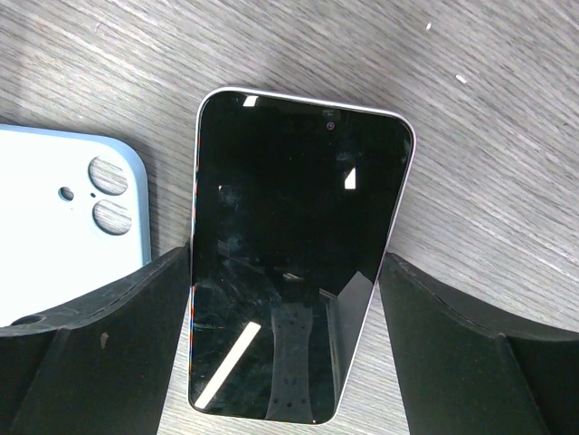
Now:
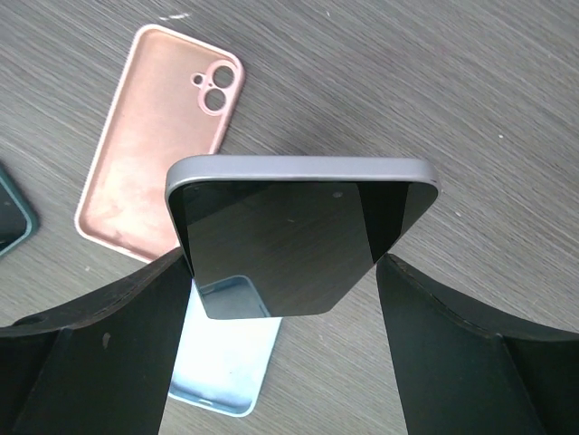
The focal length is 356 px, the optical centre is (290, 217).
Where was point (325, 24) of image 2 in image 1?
out of view
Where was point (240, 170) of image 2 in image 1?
moved
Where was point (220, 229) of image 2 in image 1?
moved
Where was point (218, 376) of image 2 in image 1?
hidden
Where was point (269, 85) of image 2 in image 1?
out of view
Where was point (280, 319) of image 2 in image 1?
hidden
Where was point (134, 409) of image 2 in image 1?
on the gripper
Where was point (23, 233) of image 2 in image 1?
out of view
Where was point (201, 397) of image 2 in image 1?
hidden
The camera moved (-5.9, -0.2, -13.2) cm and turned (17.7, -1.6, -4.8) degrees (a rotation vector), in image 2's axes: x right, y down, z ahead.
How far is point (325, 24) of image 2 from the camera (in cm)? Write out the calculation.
In image 1: out of view, so can't triangulate
Estimated depth ≈ 25.4 cm
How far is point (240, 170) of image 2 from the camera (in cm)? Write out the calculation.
In image 1: it moved, so can't triangulate
Estimated depth ≈ 8.3 cm
